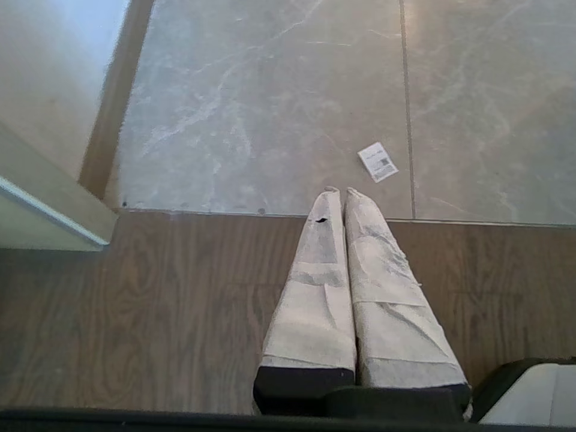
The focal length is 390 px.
is the point at column 546, row 159 closer than 43 centimeters to the camera
a. Yes
b. No
Answer: b.
Pick the nearer of the point at column 224, row 87 and the point at column 72, row 225.
a. the point at column 72, row 225
b. the point at column 224, row 87
Answer: a.
Length of the straight line joining the point at column 490, row 71 and the point at column 468, row 137?
a. 58 centimeters
b. 19 centimeters
c. 101 centimeters
d. 33 centimeters
Answer: b.
Is the point at column 274, row 291 nearer to the point the photo was taken from than the point at column 490, row 71?
a. Yes
b. No
Answer: a.
How far is the point at column 466, row 267 from me, looking through this camera?
a. 34 centimeters
b. 69 centimeters
c. 16 centimeters
Answer: b.
distance from camera to the point at column 468, row 137?
a. 160 centimeters
b. 39 centimeters
c. 79 centimeters
d. 19 centimeters
Answer: c.
